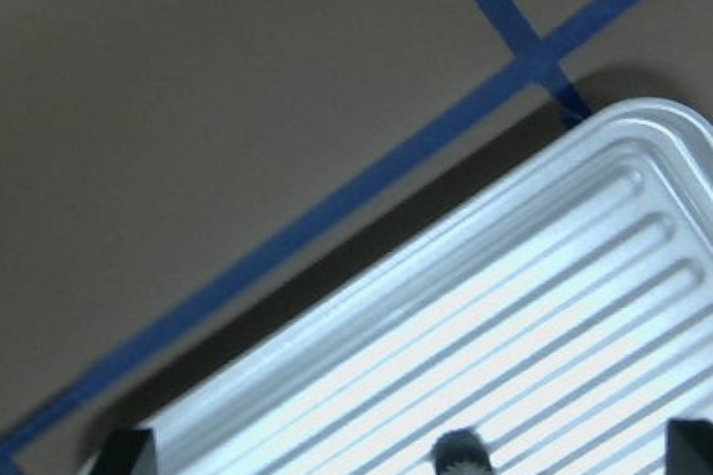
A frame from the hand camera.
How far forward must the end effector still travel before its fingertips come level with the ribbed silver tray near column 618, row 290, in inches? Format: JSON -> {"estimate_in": 5.2}
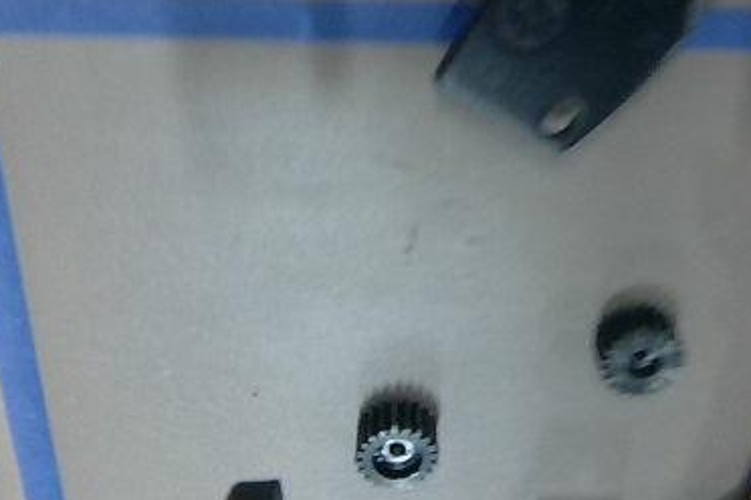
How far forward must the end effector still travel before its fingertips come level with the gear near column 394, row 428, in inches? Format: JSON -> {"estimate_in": 3.1}
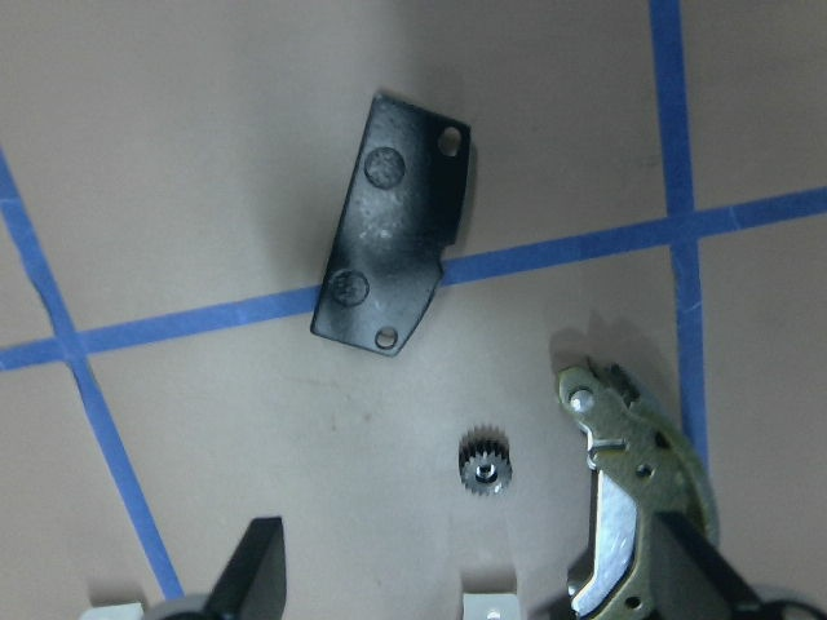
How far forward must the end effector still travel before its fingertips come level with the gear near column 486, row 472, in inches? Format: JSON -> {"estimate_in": 3.4}
